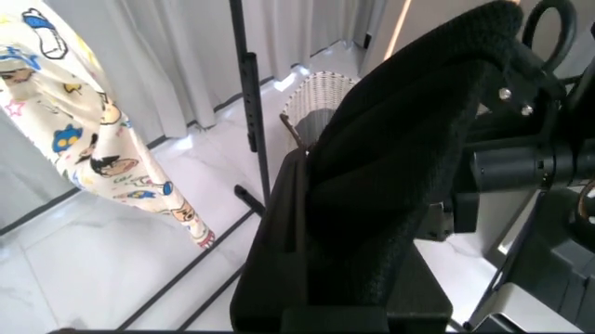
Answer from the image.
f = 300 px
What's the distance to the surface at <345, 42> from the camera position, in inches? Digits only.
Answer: 74.2
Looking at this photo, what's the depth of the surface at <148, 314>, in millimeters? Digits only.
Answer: 976
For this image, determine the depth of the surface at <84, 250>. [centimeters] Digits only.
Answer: 109.1
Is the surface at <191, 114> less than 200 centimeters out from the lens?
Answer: Yes
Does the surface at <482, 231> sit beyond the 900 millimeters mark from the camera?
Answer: Yes
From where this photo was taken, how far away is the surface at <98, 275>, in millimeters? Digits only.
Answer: 1042
